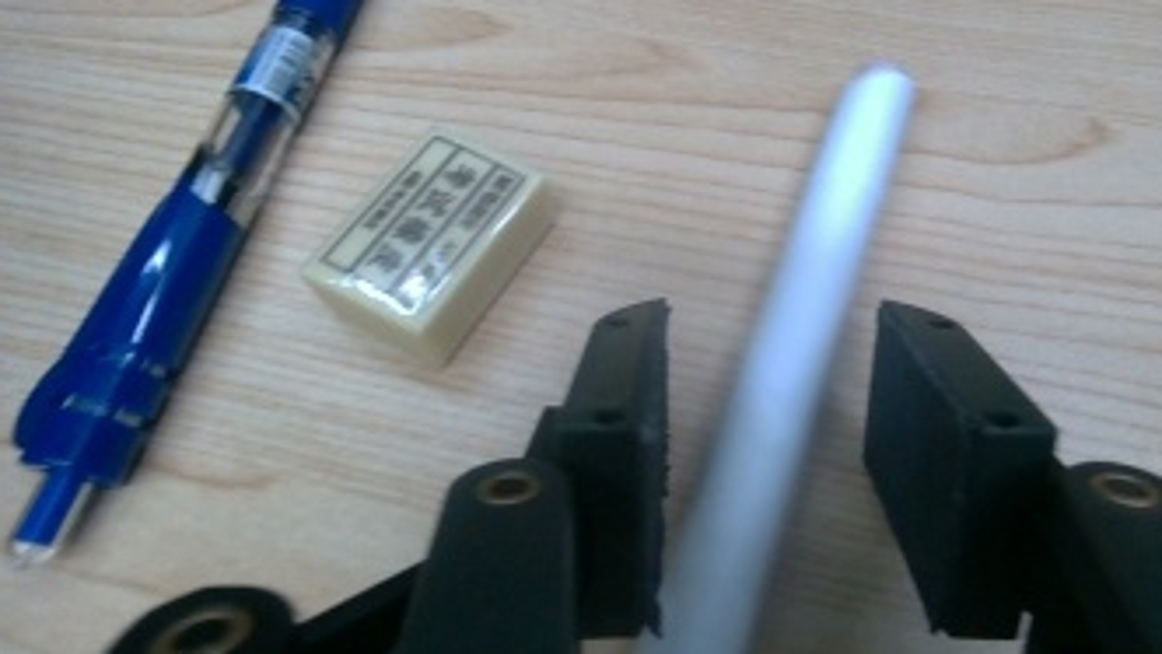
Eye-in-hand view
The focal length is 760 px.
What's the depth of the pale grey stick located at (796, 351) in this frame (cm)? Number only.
11.2
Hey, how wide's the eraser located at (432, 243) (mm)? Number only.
23
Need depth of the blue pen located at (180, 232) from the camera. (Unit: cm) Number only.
11.4
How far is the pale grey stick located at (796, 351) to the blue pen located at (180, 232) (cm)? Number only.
9.4
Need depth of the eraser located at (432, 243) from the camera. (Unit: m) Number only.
0.110
